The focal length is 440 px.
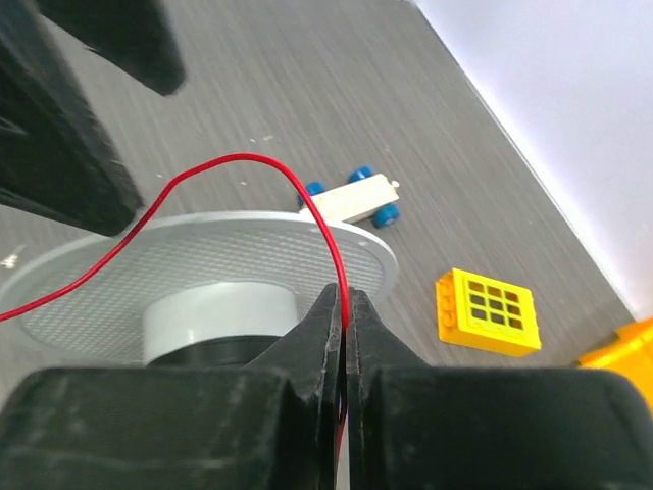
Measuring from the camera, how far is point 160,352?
202 millimetres

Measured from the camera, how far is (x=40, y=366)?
291mm

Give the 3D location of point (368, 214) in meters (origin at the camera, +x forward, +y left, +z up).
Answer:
(0.436, -0.042, 0.030)

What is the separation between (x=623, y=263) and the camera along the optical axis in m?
0.56

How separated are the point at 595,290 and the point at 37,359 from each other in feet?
1.90

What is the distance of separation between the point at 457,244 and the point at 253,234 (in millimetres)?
352

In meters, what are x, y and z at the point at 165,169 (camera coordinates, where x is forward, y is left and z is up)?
(0.396, 0.141, 0.066)

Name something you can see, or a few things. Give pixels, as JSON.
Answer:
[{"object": "thin red wire", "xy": [223, 158]}]

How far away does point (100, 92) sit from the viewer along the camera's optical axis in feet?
1.34

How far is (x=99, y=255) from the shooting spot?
167 millimetres

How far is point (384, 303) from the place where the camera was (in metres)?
0.41

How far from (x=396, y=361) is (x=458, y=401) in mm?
52

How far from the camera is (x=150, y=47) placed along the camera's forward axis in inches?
6.26

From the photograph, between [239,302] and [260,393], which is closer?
[260,393]

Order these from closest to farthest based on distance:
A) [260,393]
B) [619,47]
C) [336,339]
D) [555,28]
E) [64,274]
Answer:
[260,393] → [336,339] → [64,274] → [619,47] → [555,28]

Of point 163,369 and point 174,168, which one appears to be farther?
point 174,168

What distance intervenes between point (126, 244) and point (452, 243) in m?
0.38

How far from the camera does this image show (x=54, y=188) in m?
0.11
